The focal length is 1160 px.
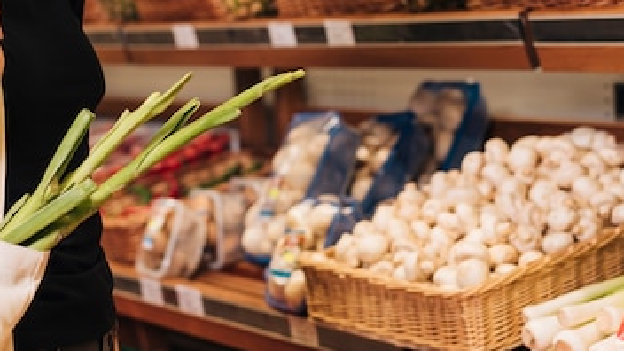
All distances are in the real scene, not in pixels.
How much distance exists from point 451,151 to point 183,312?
31.5 inches

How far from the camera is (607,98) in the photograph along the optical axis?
2885 millimetres

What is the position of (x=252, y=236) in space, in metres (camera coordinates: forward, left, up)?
(3.03, 0.15, -0.16)

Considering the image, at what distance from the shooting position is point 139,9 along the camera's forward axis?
3.45 metres

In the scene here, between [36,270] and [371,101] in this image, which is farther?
[371,101]

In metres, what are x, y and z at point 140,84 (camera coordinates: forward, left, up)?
(4.56, 0.67, 0.36)

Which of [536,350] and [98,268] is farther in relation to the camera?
[536,350]

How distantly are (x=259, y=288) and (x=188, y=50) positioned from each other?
0.74 meters

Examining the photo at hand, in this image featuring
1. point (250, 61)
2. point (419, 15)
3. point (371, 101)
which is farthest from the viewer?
point (371, 101)

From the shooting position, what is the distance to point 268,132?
3950 millimetres

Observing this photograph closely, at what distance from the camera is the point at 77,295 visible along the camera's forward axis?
1.55 m

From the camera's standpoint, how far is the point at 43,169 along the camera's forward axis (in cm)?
150

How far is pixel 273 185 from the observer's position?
10.2ft

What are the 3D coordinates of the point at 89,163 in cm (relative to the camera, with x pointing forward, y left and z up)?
(134, 25, 1)

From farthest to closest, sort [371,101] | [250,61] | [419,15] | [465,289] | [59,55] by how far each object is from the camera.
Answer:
[371,101]
[250,61]
[419,15]
[465,289]
[59,55]

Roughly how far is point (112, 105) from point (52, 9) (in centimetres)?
315

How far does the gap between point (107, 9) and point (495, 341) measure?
1931 millimetres

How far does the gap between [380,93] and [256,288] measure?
89 centimetres

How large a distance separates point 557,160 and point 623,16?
558 millimetres

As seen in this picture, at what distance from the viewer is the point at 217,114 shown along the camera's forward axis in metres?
1.34

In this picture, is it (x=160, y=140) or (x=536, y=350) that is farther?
(x=536, y=350)

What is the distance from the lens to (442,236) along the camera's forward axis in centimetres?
238

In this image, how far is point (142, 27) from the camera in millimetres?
3333
